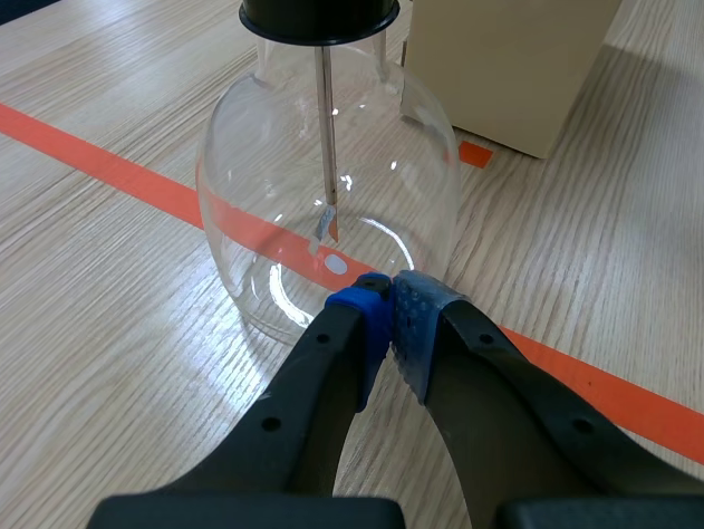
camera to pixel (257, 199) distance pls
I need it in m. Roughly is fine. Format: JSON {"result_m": 0.13}
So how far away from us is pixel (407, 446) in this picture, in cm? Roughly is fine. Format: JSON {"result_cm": 16}
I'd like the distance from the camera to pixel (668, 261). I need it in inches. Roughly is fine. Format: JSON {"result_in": 8}
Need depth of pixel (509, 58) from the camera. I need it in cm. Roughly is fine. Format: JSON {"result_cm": 23}
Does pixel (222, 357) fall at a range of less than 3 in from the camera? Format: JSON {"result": false}
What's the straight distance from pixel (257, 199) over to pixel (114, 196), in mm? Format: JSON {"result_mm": 147}
